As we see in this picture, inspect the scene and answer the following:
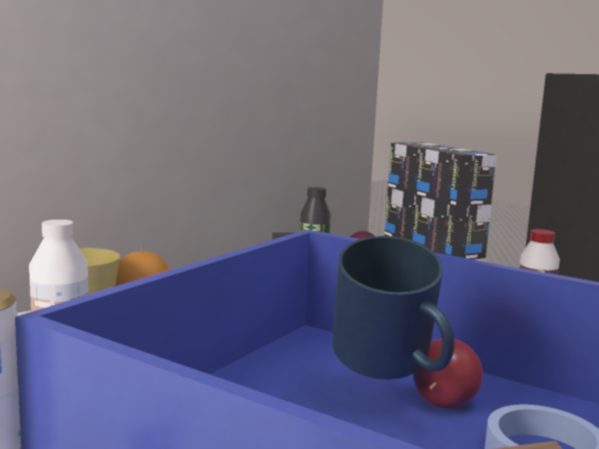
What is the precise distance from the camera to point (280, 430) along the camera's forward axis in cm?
37.4

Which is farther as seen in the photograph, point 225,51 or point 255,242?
point 255,242

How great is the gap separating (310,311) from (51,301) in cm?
30.1

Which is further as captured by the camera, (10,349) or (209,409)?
(10,349)

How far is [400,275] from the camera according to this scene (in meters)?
0.634

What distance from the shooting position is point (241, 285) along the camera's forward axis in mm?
707

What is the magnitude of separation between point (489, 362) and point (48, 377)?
44.4 cm

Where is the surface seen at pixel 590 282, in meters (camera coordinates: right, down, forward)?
(0.278, 0.056, 0.648)

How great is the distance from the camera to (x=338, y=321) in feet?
1.955

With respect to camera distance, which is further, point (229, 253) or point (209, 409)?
point (229, 253)

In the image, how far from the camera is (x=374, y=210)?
5.286m

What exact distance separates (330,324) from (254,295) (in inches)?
5.02

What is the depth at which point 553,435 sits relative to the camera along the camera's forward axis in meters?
0.587

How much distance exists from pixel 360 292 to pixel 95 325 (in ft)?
0.710

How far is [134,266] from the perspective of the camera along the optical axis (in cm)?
85.8

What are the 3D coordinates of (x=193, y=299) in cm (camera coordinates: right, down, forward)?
(-10.1, 7.2, 64.5)

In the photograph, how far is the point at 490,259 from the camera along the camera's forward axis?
391.6cm
